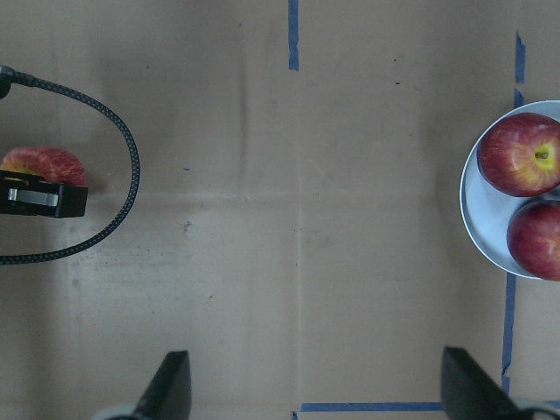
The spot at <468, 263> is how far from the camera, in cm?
44.2 cm from the camera.
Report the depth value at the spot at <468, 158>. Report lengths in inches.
Maybe 16.4 in.
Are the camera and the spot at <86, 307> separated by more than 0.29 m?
Yep.
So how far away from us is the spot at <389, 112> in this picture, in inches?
Close to 16.8 in.
